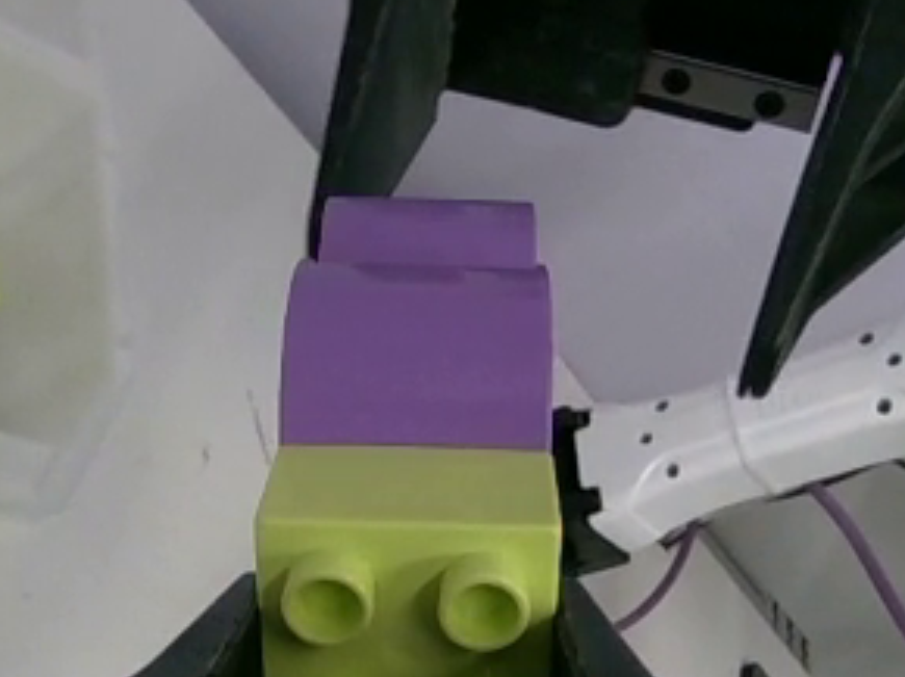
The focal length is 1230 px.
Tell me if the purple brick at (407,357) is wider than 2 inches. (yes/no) No
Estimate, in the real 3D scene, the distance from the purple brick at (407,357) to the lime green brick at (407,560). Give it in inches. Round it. 1 inch
